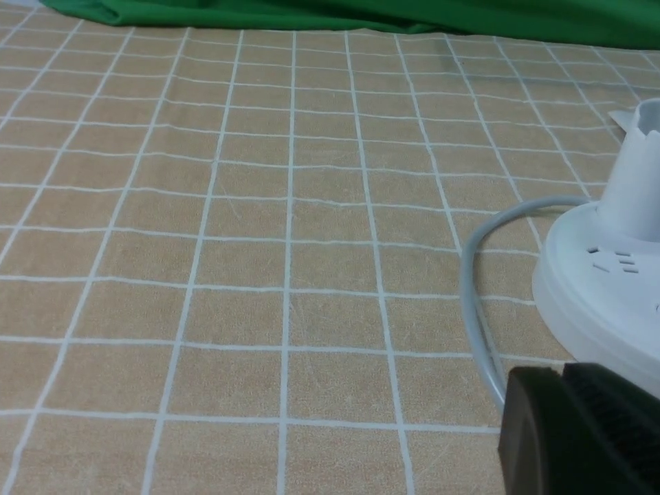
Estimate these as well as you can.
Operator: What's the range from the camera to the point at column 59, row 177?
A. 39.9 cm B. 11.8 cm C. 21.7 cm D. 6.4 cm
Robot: A. 39.9 cm
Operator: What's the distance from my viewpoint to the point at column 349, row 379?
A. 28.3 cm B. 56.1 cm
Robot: A. 28.3 cm
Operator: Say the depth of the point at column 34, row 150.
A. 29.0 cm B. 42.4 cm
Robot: B. 42.4 cm
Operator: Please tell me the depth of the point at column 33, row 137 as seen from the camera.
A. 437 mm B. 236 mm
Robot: A. 437 mm
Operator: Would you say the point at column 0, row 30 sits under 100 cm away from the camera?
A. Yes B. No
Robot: A. Yes
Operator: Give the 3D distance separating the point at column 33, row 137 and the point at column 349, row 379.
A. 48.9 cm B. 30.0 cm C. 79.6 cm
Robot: B. 30.0 cm
